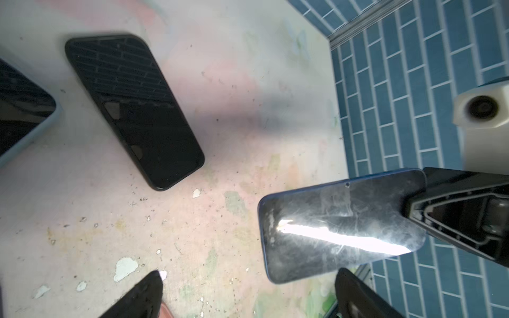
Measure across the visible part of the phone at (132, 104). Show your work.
Physical span: about 7.6 cm
Edges: (107, 121), (166, 83)
Span in pixels = sqrt((166 - 107)^2 + (121 - 83)^2) = 70 px
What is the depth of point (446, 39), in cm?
45.9
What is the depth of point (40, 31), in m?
0.153
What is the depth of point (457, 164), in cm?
45.6
